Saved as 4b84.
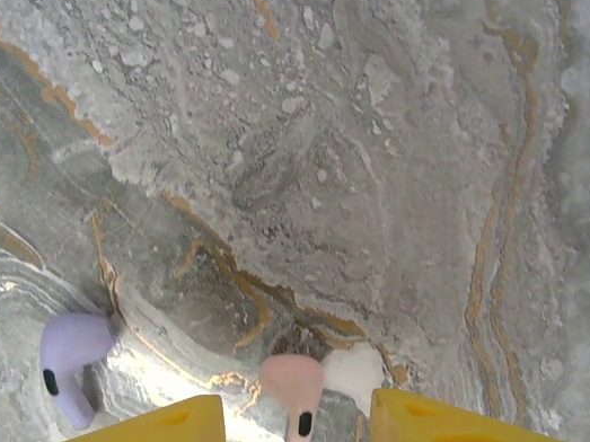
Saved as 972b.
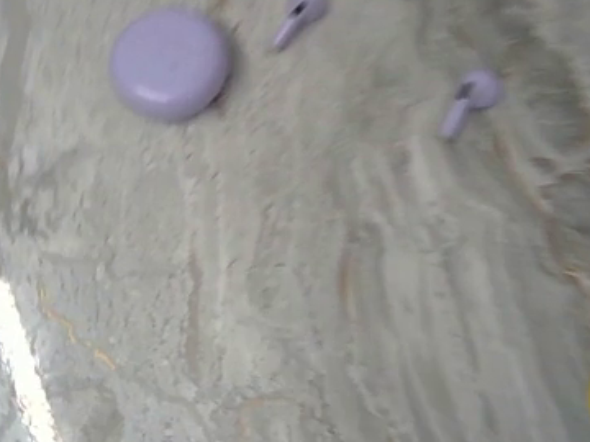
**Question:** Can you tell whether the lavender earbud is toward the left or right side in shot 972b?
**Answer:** right

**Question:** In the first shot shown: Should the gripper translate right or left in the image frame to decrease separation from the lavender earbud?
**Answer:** left

